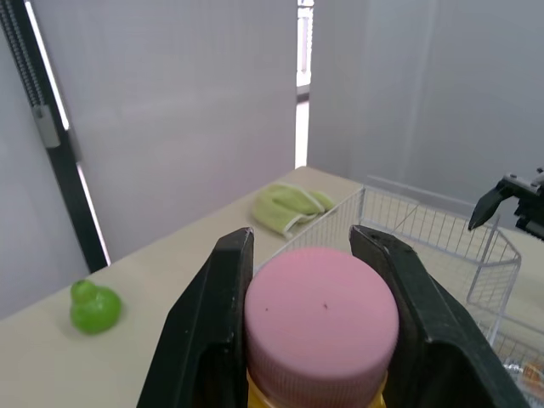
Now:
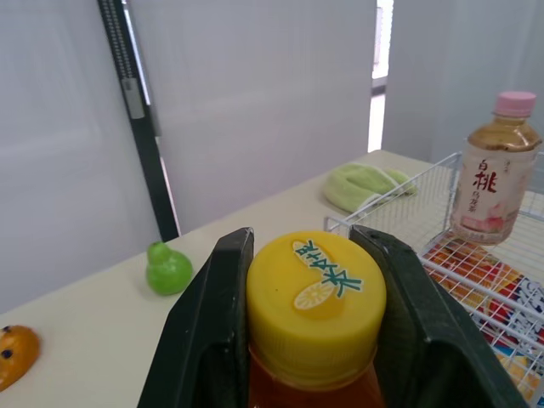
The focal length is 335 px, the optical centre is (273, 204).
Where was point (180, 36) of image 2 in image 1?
[99, 61]
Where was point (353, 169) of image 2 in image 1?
[279, 190]
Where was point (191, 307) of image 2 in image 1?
on the gripper
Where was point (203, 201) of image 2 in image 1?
[131, 225]
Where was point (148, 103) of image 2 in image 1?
[65, 130]
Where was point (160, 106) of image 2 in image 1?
[79, 132]
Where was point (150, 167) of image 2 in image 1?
[70, 196]
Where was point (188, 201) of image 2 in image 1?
[114, 227]
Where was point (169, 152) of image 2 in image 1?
[91, 178]
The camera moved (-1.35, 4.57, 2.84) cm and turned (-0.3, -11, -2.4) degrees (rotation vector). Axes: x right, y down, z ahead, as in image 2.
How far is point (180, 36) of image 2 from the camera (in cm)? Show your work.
Match in image 1: (99, 61)
Lens distortion: small
Without the rotation = (99, 61) rotated by (0.3, 11, 2.4) degrees = (179, 64)
Parallax in y = 64 − 36 = 28 px
Pixels from centre = 64 − 204 = -140 px
Depth = (focal length × move down − pixels from centre × move ahead) / parallax = (335 × 4.57 − (-140) × 2.84) / 28 = (1530.95 − (-397.6)) / 28 = 1928.55 / 28 = 68.9 cm
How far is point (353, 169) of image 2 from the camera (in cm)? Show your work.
Match in image 1: (279, 190)
Lens distortion: small
Without the rotation = (279, 190) rotated by (0.3, 11, 2.4) degrees = (345, 190)
Parallax in y = 190 − 169 = 21 px
Pixels from centre = 190 − 204 = -14 px
Depth = (focal length × move down − pixels from centre × move ahead) / parallax = (335 × 4.57 − (-14) × 2.84) / 21 = (1530.95 − (-39.76)) / 21 = 1570.71 / 21 = 74.8 cm
